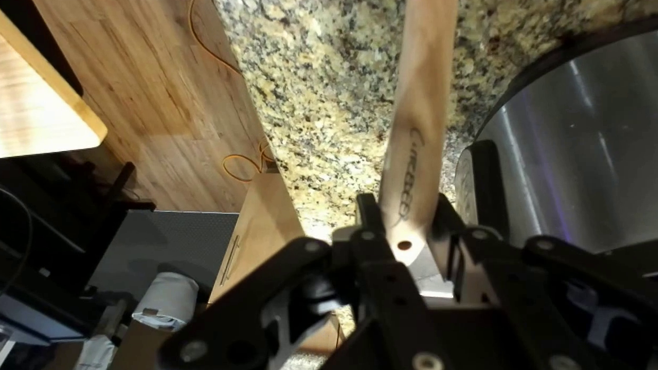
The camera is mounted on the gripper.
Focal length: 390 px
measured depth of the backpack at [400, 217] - Backpack not visible
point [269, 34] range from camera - 0.317 metres
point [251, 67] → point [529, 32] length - 0.225 metres
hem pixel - Not in this picture
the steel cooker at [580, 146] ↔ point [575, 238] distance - 0.056 metres
